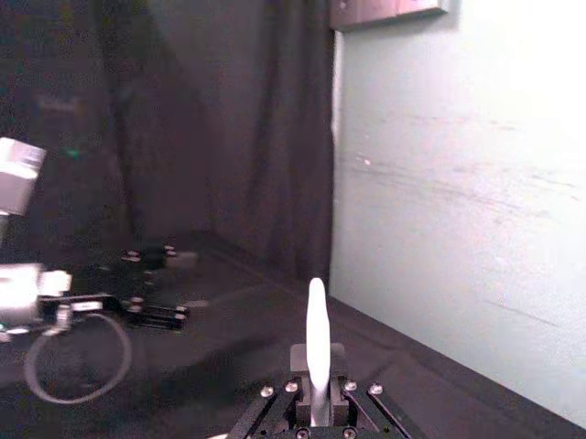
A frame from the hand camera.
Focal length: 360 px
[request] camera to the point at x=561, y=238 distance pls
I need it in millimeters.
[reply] About 605 millimeters
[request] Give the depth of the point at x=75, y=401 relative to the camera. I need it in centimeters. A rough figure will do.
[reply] About 34 centimeters
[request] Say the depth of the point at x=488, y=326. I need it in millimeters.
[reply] About 724 millimeters
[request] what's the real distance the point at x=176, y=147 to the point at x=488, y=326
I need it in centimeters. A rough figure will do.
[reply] About 77 centimeters
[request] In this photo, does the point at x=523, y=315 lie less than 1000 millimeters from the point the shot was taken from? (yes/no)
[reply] Yes
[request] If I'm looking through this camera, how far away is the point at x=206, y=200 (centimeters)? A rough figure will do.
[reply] About 90 centimeters
